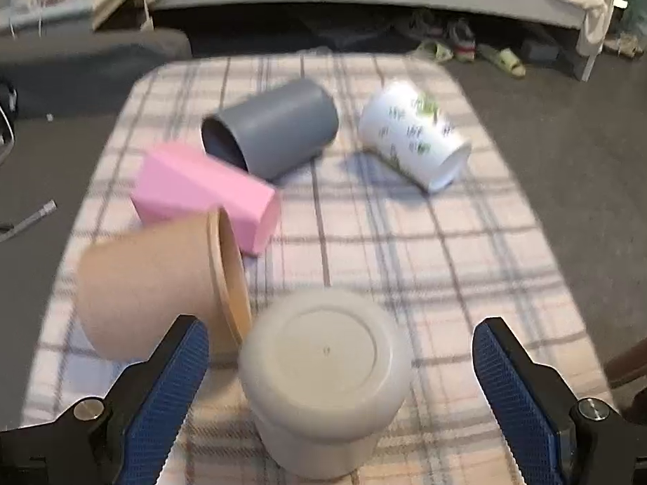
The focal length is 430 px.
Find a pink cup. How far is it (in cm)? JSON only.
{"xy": [181, 180], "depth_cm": 28.2}
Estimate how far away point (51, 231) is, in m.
0.56
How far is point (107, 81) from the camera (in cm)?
74.5
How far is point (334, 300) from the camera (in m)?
0.17
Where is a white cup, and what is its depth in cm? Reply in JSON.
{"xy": [403, 123], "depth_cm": 34.8}
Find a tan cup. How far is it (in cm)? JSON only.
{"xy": [162, 272], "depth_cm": 20.6}
